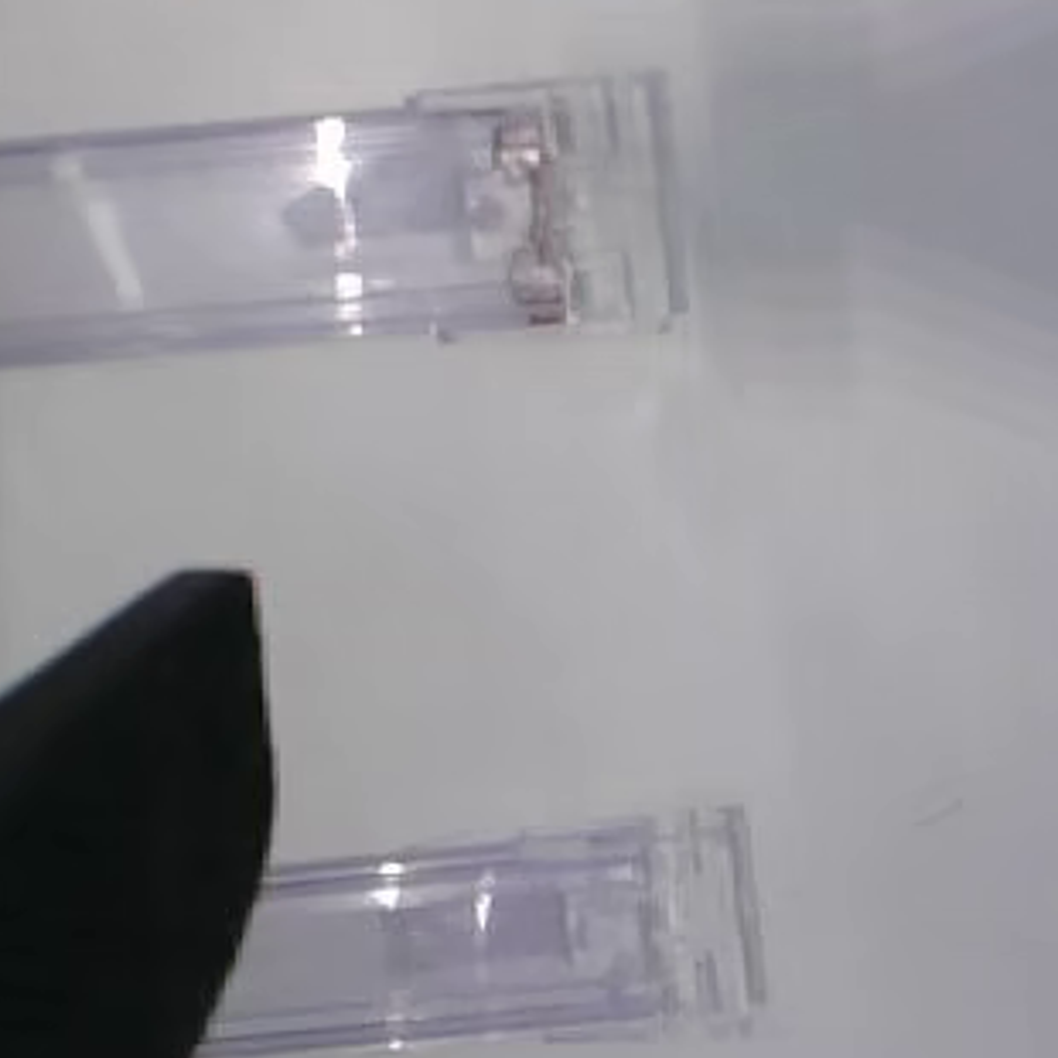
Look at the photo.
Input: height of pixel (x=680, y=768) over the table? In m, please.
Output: 0.000
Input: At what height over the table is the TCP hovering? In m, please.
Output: 0.136
